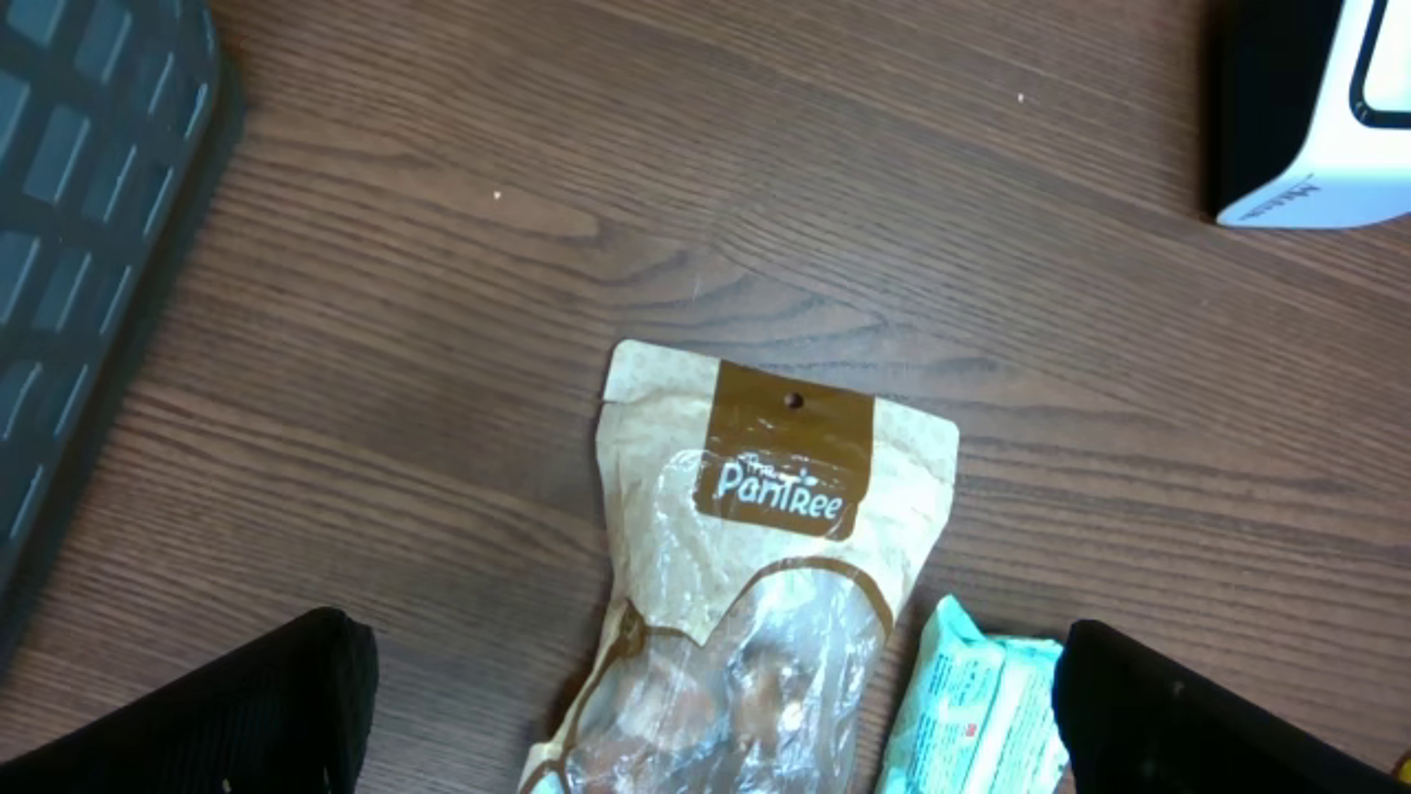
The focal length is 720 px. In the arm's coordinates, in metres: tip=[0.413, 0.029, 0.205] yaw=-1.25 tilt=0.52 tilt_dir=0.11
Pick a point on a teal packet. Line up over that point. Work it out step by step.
Teal packet: at (977, 746)
Spot straight below the gripper: (647, 509)
Offset right in the picture ~ 0.136 m
Offset up in the picture ~ -0.096 m
Picture right, in the arm's axes = (cos(yaw), sin(yaw)) = (cos(-1.25), sin(-1.25)) = (0.315, -0.949)
Picture up, in the arm's axes = (-sin(yaw), cos(yaw)) = (0.949, 0.315)
Move = offset right * picture right + offset up * picture up = 0.136 * (0.315, -0.949) + (-0.096) * (0.949, 0.315) = (-0.048, -0.159) m
New position = tip + move = (0.413, 0.029) + (-0.048, -0.159) = (0.365, -0.130) m
Distance to move = sqrt((-0.048)**2 + (-0.159)**2) = 0.166 m
Already lined up (within 0.02 m)? 0.166 >= 0.02, so no
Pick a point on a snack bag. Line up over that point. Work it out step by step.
Snack bag: at (781, 477)
Spot straight below the gripper: (647, 509)
Offset right in the picture ~ 0.053 m
Offset up in the picture ~ 0.013 m
Picture right, in the arm's axes = (cos(yaw), sin(yaw)) = (cos(-1.25), sin(-1.25)) = (0.315, -0.949)
Picture up, in the arm's axes = (-sin(yaw), cos(yaw)) = (0.949, 0.315)
Move = offset right * picture right + offset up * picture up = 0.053 * (0.315, -0.949) + 0.013 * (0.949, 0.315) = (0.029, -0.046) m
New position = tip + move = (0.413, 0.029) + (0.029, -0.046) = (0.442, -0.017) m
Distance to move = sqrt(0.029**2 + (-0.046)**2) = 0.054 m
Already lined up (within 0.02 m)? 0.054 >= 0.02, so no
